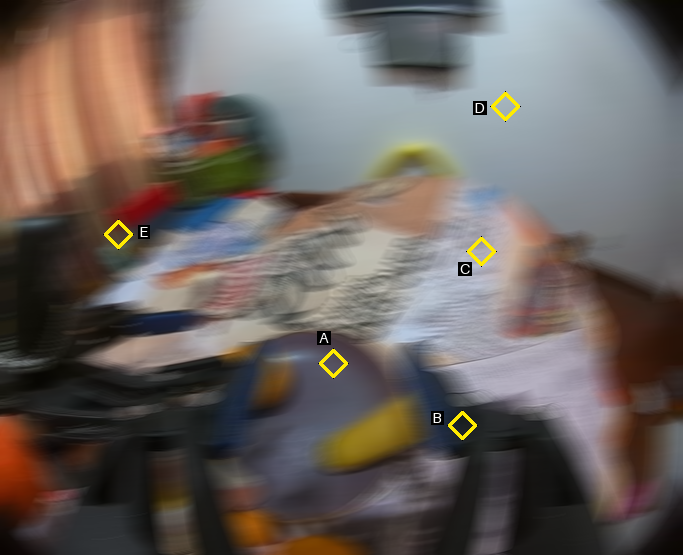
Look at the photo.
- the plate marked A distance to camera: 10.4 in
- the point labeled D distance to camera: 32.6 in
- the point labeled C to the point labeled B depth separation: 13.3 in
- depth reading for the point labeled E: 51.2 in
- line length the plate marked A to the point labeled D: 52.5 in
